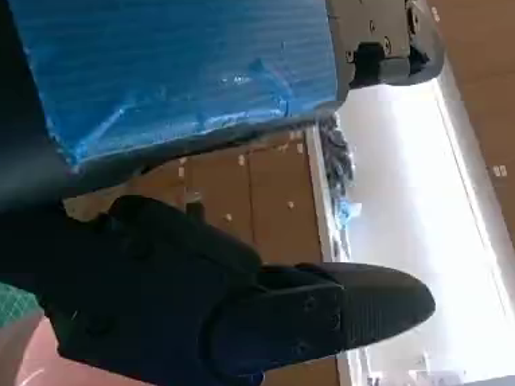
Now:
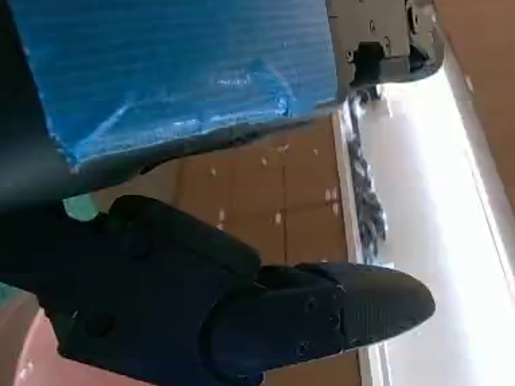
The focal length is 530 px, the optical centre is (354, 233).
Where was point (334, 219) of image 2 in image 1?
[299, 160]
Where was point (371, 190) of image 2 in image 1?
[337, 128]
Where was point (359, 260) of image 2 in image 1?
[326, 201]
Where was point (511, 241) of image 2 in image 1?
[478, 178]
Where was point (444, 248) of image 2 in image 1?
[412, 186]
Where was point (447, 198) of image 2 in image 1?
[414, 135]
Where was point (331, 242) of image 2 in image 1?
[297, 184]
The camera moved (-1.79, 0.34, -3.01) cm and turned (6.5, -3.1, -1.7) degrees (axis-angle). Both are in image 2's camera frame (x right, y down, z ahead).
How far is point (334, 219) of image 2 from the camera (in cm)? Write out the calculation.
Match in image 1: (299, 160)
Lens distortion: small
With the camera's turn undone = (299, 160) rotated by (-6.5, 3.1, 1.7) degrees = (330, 220)
Parallax in x = 330 - 334 = -4 px, too small to triangulate
Estimated depth ≈ 236.0 cm
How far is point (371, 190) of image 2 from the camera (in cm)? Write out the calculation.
Match in image 1: (337, 128)
Lens distortion: small
With the camera's turn undone = (337, 128) rotated by (-6.5, 3.1, 1.7) degrees = (368, 189)
Parallax in x = 368 - 371 = -3 px, too small to triangulate
Estimated depth ≈ 273.8 cm
